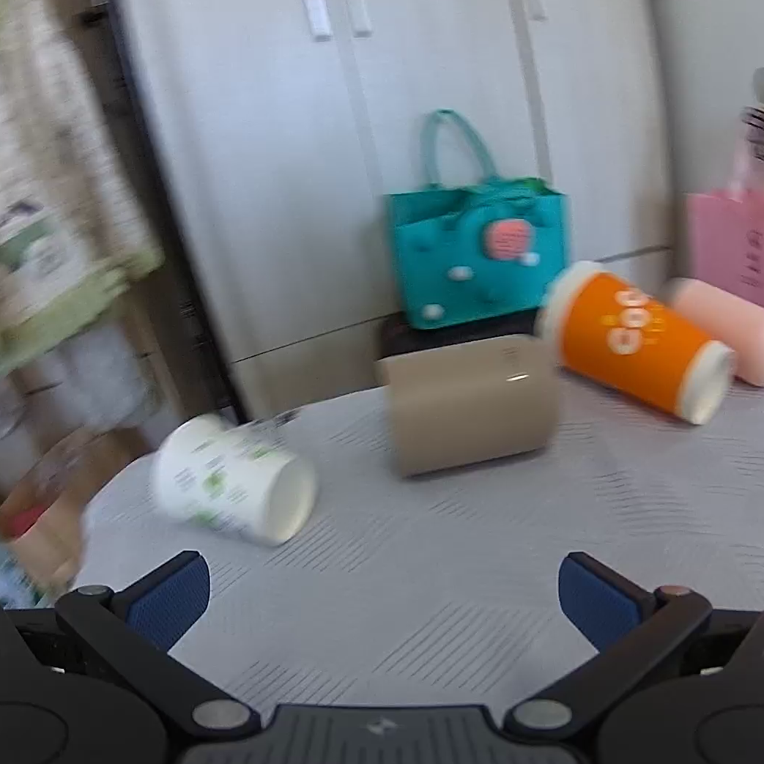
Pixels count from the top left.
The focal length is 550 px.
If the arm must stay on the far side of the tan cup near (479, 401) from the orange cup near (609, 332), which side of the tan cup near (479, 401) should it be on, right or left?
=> left
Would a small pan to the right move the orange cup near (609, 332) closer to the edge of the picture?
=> no
